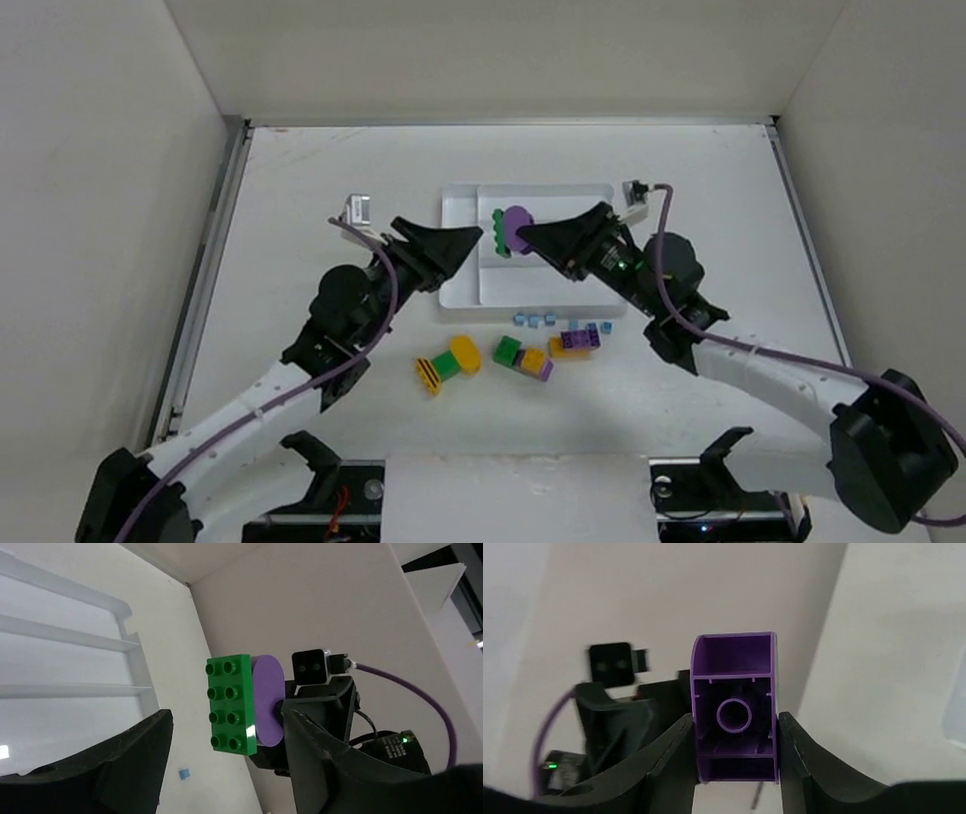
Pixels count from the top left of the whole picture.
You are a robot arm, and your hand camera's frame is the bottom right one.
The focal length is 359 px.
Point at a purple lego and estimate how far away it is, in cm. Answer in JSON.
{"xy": [734, 670], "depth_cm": 14.1}
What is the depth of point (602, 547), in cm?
66.4
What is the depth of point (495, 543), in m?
0.65
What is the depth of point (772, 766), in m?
0.14
